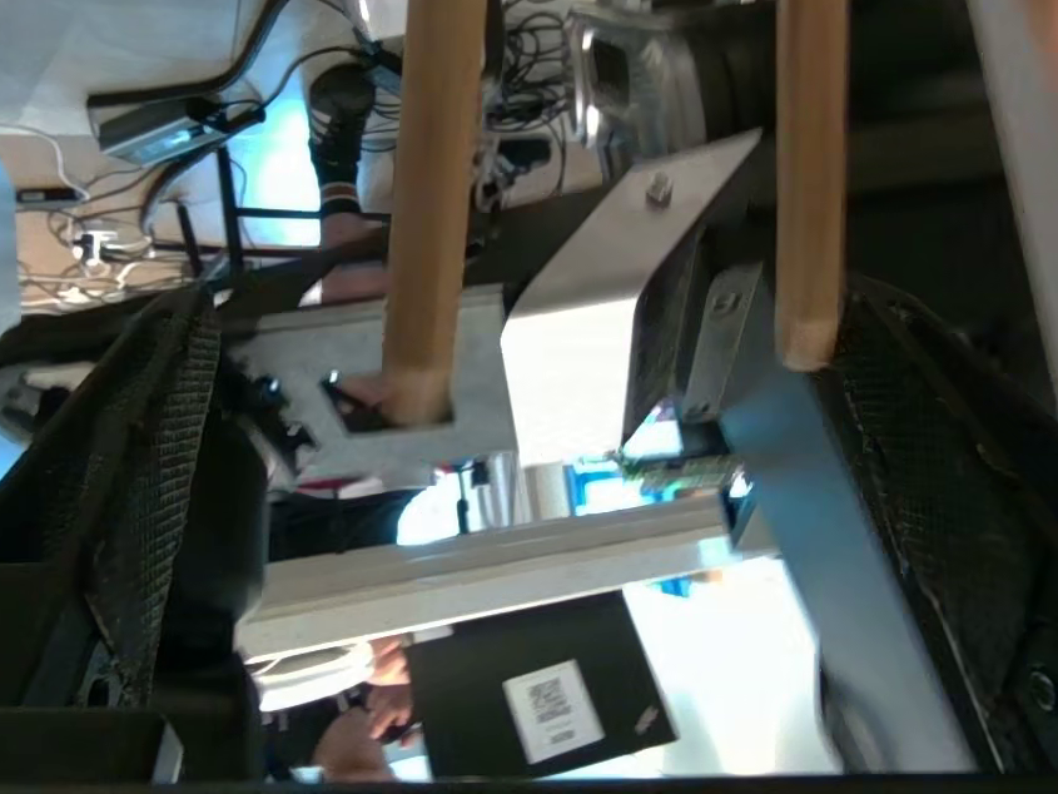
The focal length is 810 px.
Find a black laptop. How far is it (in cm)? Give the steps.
Pixel: (539, 693)
Edges: (420, 720), (646, 663)
Apparent span = sqrt((646 - 420)^2 + (720 - 663)^2) = 233 px
Physical span ≈ 29.2 cm
Depth = focal length * physical span / apparent span = 810 * 29.2 / 233 = 101.5 cm
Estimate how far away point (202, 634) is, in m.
0.31
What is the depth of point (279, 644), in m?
0.87
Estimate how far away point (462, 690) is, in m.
1.01
